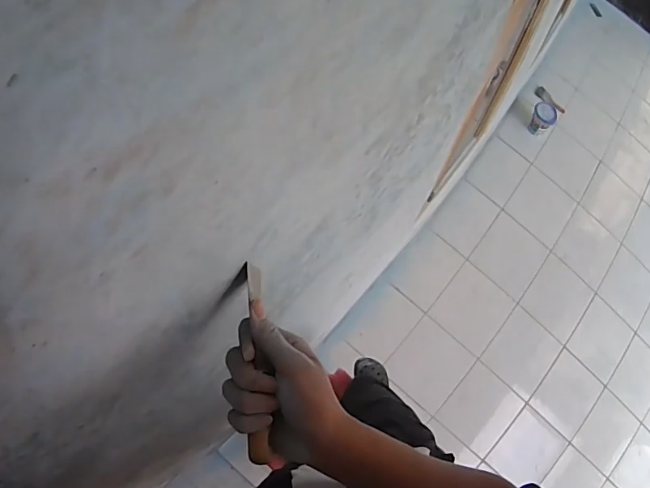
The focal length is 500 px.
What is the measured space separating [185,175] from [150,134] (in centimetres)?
4.6

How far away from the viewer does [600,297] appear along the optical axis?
2126mm

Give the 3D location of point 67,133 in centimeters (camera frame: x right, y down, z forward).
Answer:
(-7.8, -3.4, 13.6)

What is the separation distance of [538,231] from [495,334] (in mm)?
504

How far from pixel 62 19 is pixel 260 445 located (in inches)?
14.13

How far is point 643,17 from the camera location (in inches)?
100.89

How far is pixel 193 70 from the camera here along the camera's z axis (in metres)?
0.170

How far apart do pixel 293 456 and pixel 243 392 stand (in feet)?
0.235

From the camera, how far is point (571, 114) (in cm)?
237.0

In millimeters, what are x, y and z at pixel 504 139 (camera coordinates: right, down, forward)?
(871, -482, 2243)

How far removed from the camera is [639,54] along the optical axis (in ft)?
8.176

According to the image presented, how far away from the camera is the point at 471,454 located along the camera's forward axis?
6.234ft

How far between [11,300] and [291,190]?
237mm

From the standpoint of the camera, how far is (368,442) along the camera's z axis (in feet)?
1.288

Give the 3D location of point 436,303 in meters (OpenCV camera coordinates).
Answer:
(0.478, 0.249, 2.084)

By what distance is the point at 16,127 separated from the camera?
11.5 centimetres

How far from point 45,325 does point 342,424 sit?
25.6cm

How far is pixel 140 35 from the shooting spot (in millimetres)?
134
